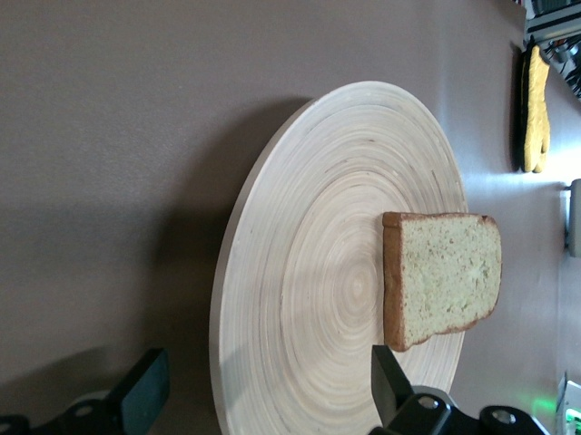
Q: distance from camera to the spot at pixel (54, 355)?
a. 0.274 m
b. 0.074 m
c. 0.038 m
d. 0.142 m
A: d
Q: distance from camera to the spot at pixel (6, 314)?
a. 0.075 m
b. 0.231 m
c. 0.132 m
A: c
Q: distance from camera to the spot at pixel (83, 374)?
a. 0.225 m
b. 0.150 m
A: b
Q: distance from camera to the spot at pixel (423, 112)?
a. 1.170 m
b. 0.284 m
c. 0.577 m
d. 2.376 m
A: b
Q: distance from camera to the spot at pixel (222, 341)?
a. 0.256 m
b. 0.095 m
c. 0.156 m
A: c
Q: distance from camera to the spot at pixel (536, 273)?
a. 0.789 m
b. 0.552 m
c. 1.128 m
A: a
